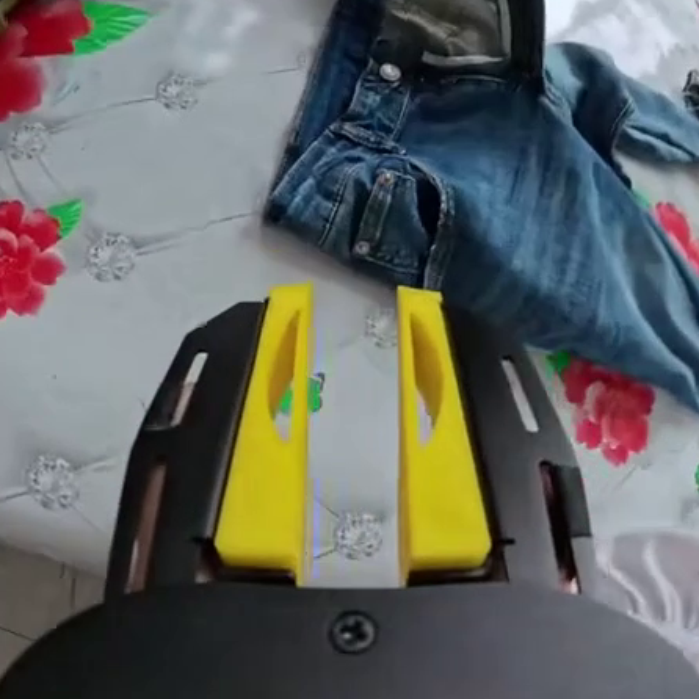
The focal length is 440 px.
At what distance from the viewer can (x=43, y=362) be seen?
0.952 feet

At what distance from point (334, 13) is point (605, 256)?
1.289 ft

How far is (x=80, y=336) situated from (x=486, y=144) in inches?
16.13

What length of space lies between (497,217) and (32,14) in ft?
1.73

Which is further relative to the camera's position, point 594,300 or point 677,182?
point 677,182

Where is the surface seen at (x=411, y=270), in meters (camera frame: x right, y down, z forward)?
(0.054, -0.069, 0.380)

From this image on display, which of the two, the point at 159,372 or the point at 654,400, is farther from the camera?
the point at 654,400

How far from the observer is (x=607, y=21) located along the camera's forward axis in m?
0.64

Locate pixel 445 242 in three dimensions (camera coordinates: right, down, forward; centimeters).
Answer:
(8.5, -9.4, 37.2)

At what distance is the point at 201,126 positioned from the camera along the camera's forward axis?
355 millimetres

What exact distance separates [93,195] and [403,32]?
35.1cm

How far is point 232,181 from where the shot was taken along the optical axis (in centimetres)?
36.0

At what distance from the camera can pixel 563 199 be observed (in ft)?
1.31

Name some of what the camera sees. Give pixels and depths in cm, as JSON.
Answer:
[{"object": "blue jeans", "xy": [483, 184], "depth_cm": 38.2}]

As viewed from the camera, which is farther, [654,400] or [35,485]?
[654,400]

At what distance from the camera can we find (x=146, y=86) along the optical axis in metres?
0.34

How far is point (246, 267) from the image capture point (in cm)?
35.5

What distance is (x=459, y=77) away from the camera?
397mm
